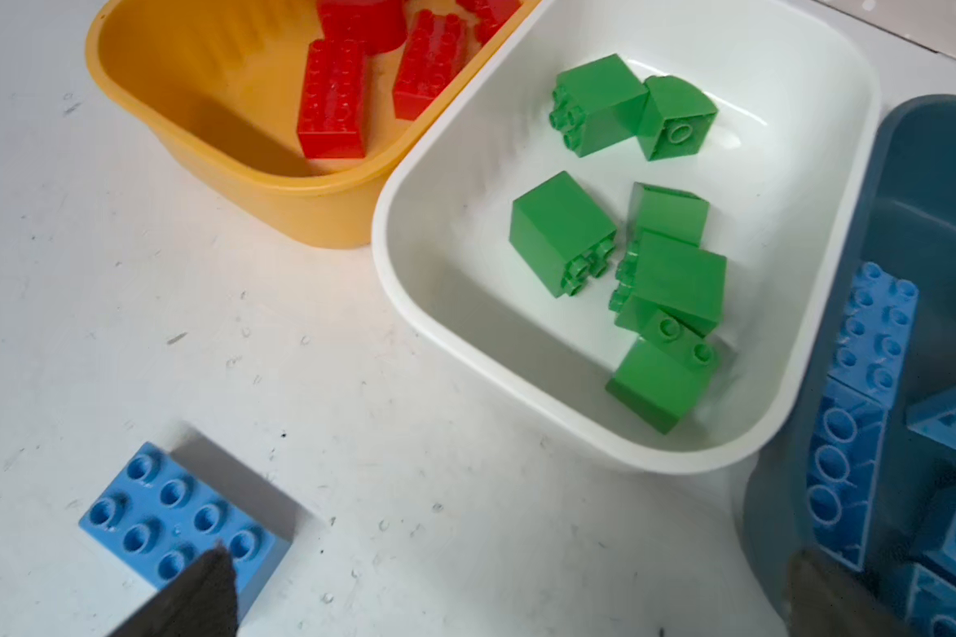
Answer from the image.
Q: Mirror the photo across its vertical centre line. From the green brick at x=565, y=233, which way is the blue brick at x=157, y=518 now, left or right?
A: right
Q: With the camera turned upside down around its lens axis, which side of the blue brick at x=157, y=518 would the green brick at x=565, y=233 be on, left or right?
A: left
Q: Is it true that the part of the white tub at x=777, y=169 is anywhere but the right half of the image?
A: no
